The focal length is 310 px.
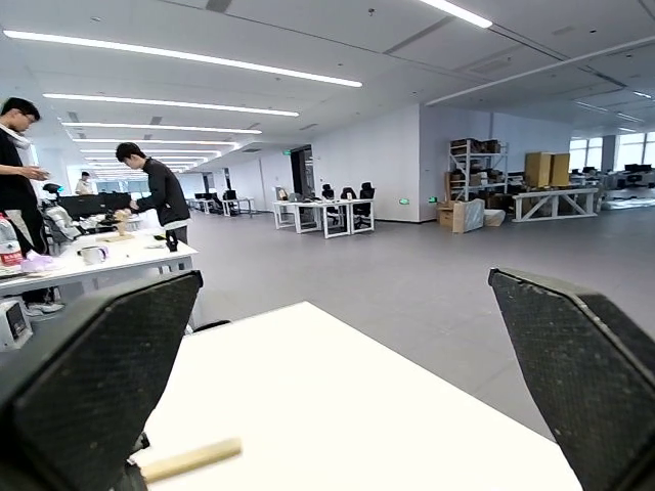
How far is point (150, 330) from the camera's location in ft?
0.237

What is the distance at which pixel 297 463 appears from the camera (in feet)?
1.312

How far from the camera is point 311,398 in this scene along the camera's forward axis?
520mm

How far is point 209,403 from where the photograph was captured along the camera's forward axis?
526 mm

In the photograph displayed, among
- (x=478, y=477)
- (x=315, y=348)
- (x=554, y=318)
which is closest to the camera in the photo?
(x=554, y=318)

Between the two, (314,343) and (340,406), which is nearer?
(340,406)

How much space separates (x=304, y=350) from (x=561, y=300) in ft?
2.112

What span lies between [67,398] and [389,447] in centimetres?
44.4

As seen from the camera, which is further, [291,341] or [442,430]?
[291,341]

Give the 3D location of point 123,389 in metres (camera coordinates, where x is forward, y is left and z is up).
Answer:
(0.063, 0.044, -0.026)

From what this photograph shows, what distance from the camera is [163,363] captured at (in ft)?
0.252

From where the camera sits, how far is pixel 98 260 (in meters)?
1.598

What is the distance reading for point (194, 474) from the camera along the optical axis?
396mm

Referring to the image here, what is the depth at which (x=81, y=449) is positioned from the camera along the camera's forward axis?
0.052 metres

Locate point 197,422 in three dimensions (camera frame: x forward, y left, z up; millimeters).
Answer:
(484, 223, -253)

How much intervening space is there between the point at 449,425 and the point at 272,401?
0.280 metres

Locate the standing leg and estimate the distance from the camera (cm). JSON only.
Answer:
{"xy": [189, 459], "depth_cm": 41.1}
